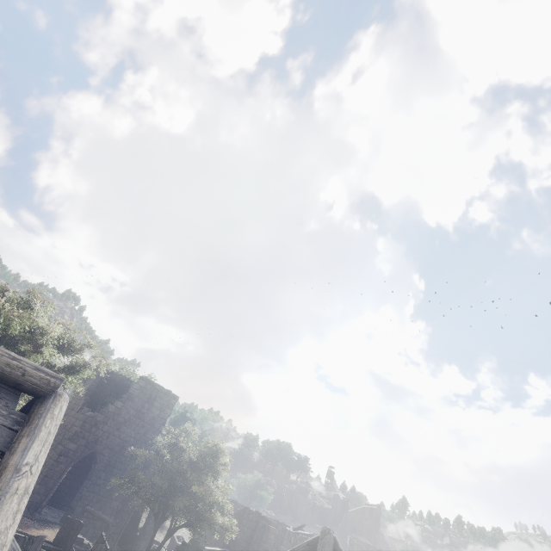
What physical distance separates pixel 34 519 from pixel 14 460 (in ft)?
62.5

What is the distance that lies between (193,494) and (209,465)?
1791 mm

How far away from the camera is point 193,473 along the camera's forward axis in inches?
642

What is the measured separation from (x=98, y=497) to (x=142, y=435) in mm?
4305

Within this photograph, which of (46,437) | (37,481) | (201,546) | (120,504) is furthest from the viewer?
(120,504)

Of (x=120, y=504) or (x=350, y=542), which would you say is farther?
(x=350, y=542)

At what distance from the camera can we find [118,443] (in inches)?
825

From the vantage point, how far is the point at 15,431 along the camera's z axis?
3977 mm

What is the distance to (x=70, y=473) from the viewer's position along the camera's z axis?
894 inches

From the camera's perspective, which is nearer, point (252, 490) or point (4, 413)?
point (4, 413)

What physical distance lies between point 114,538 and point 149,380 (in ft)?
36.6

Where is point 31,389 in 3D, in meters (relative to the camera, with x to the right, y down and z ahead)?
(-4.03, 1.88, 4.55)

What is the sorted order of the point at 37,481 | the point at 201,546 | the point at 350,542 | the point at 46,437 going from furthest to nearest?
1. the point at 350,542
2. the point at 37,481
3. the point at 201,546
4. the point at 46,437

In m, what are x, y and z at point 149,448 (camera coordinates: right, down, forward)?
(-10.28, 14.14, 22.45)

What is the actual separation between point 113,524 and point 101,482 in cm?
734

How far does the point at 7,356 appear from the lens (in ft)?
14.7

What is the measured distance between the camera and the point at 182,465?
52.9 feet

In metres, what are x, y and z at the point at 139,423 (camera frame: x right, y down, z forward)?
(-11.05, 11.96, 22.31)

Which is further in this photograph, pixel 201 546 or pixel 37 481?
pixel 37 481

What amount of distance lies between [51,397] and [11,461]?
129cm

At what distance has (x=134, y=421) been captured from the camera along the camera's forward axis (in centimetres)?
2209

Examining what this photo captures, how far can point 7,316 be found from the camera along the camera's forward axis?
9.12 meters

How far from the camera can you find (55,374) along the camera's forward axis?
4848mm
